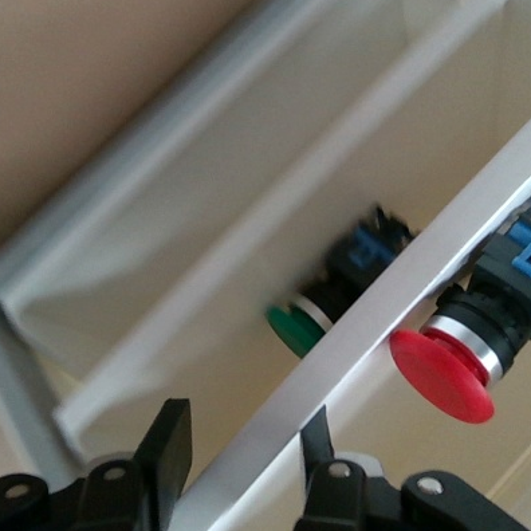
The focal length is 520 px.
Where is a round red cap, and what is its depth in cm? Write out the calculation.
Location: (435, 361)
Edge pixels: (402, 330), (490, 418)
Size in the image = sqrt((490 - 402)^2 + (418 - 330)^2) = 124 px
Physical size: about 3.5 cm
Distance = focal length * physical size / size in the image = 520 * 3.5 / 124 = 14.7 cm
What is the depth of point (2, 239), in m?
0.232
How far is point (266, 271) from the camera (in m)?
0.211
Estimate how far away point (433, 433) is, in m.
0.310
